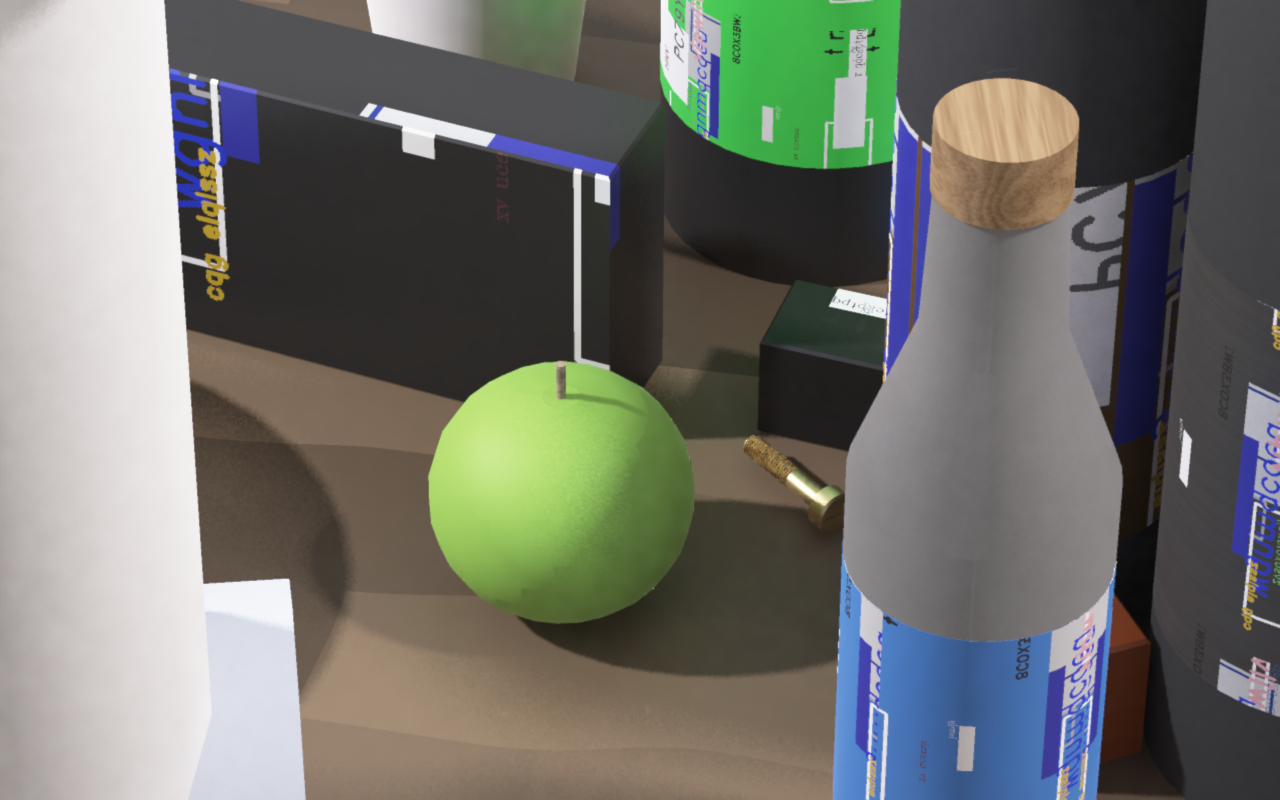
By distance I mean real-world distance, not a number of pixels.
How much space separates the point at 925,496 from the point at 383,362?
0.974 ft

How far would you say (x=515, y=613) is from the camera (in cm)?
123.7

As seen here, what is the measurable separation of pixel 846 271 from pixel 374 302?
13.5 cm

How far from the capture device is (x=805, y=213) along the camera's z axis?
4.421ft

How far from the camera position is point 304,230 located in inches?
51.49

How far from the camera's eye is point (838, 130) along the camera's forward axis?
1.33 m

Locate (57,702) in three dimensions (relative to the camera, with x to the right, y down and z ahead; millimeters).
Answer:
(-105, 55, 901)

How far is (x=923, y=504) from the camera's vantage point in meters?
1.06

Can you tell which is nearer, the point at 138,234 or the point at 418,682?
the point at 138,234

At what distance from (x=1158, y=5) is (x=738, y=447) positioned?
229 millimetres

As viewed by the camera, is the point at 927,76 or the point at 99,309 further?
the point at 927,76

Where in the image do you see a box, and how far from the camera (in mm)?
(410,203), 1288 mm

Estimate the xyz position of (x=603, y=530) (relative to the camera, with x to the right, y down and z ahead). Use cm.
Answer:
(-0.9, 3.2, 121.5)

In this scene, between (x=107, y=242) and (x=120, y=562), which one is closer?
(x=107, y=242)

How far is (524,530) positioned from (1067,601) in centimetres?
18.5

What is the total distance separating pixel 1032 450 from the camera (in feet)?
3.46

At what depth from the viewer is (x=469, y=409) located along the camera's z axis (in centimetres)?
123.4

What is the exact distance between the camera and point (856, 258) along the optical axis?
1.36 metres
